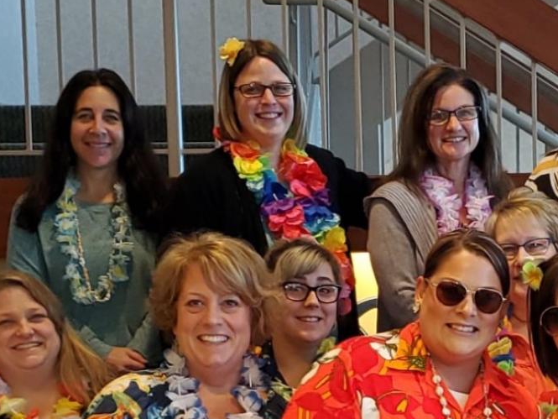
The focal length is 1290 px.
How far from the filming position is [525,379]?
2.40 meters

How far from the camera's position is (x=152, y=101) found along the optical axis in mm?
7580

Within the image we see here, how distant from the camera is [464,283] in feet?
7.37

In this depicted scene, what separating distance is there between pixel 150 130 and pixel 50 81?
210cm

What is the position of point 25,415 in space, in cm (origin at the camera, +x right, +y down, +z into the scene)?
(-50, 41, 264)

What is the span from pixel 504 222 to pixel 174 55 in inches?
65.8

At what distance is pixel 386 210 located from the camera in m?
2.83

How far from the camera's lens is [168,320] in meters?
2.60

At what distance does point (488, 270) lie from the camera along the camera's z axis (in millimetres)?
2265

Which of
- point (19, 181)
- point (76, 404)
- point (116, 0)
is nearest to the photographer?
point (76, 404)

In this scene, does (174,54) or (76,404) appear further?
(174,54)

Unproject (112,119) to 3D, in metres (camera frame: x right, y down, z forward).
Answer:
(-0.39, -0.21, 3.10)

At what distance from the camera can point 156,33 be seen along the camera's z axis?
7418 mm

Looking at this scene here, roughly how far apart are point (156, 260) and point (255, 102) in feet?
1.43

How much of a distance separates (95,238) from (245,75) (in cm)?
52

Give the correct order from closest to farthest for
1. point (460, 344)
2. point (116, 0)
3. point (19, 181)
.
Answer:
point (460, 344)
point (19, 181)
point (116, 0)

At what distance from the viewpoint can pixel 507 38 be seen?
3.90 m

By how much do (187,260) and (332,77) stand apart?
3.73 meters

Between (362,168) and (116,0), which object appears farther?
(116,0)

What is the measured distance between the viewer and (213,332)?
2487 mm

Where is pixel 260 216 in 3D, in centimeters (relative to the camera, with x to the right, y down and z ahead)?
(-4, 2, 302)

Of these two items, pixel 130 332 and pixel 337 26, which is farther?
pixel 337 26

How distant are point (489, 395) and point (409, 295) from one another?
0.49 m
